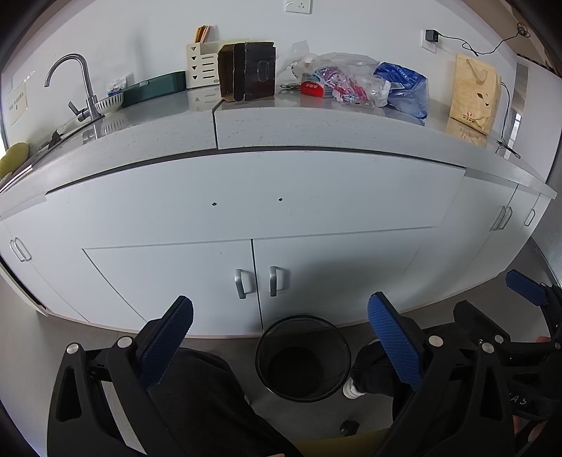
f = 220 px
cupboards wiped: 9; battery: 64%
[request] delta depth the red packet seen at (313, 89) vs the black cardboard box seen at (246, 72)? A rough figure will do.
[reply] 8 centimeters.
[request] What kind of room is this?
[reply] It looks like a kitchen area with a long counter, a sink tap and white cabinets.
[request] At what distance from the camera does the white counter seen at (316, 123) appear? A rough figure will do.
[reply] 23 centimeters.
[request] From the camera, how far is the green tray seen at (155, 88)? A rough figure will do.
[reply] 51 centimeters.
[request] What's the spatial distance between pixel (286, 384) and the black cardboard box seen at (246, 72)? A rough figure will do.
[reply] 86 centimeters.
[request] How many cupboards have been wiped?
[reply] 9 cupboards have been wiped.
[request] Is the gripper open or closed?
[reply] The gripper is open, with its fingers spread apart.
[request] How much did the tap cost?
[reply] Can't tell from a photo.
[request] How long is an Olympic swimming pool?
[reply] An Olympic swimming pool is 50 metres long.
